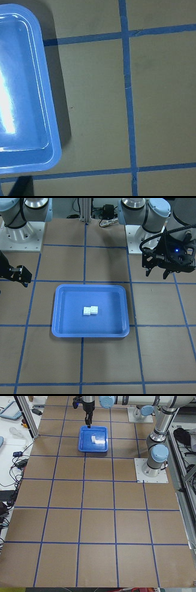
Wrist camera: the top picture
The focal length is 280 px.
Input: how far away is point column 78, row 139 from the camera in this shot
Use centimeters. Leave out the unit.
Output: 47.4
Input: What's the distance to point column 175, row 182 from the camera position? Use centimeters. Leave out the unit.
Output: 50.7
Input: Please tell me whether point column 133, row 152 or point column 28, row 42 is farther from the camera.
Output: point column 133, row 152
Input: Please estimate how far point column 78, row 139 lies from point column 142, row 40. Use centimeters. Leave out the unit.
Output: 19.6
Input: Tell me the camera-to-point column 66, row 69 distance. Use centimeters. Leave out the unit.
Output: 42.4
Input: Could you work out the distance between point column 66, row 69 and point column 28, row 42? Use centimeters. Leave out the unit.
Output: 7.0
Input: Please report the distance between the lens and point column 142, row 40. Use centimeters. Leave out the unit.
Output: 40.5
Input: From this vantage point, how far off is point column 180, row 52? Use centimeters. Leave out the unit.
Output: 41.2
